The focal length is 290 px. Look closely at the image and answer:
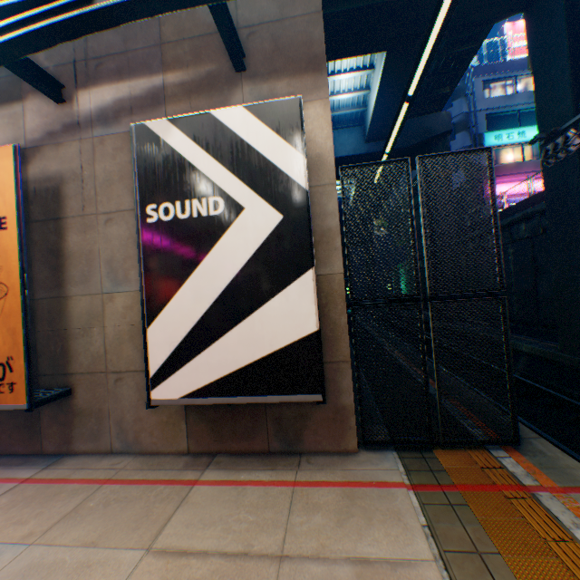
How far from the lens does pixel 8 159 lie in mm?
4820

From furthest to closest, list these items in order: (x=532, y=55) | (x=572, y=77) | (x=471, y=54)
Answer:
(x=471, y=54)
(x=532, y=55)
(x=572, y=77)

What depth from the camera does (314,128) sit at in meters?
5.00

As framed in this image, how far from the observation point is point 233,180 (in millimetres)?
4285

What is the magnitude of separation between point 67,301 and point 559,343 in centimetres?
1470

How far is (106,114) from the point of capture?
5.55 m

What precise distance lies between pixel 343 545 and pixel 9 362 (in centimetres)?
566

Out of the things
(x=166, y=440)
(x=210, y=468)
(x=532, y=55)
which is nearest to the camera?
(x=210, y=468)

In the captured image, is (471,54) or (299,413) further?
(471,54)

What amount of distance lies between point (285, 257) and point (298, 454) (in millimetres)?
3333

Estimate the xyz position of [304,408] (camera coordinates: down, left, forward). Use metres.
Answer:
(2.02, -0.24, 4.96)

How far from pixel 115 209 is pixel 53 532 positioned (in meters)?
4.91

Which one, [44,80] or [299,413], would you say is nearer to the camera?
[299,413]

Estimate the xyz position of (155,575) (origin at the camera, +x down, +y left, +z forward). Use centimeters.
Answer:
(284, 134, 288)

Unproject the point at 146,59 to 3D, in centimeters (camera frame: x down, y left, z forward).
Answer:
(-433, 270, 545)

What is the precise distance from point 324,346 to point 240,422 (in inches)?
79.3

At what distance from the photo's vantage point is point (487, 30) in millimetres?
14672

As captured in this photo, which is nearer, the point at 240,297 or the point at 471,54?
the point at 240,297

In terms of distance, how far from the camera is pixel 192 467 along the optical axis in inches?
187

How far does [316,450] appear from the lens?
194 inches

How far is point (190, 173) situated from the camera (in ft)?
14.4

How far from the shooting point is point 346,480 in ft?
13.5

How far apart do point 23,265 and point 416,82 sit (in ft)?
24.8
